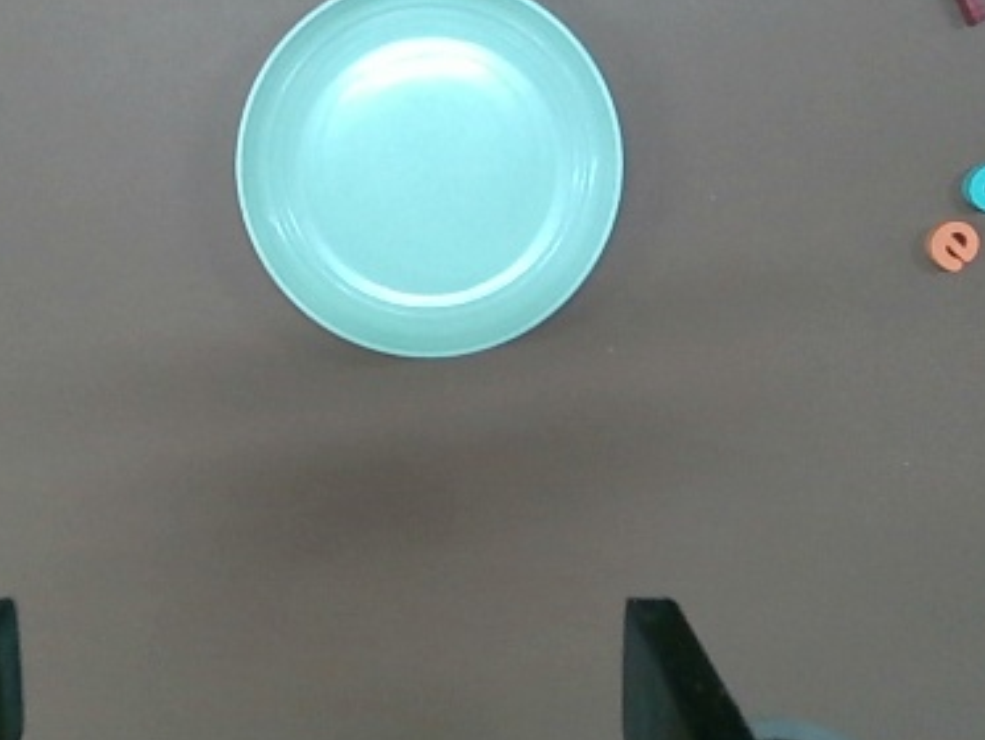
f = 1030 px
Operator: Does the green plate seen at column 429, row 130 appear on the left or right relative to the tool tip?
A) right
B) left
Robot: A
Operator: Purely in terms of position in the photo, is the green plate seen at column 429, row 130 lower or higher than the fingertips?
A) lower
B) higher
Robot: B
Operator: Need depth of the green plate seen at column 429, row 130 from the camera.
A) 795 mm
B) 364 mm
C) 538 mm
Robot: C
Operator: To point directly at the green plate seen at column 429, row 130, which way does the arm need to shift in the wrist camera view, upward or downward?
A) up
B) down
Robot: A
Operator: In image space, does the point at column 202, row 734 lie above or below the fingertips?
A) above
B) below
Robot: B
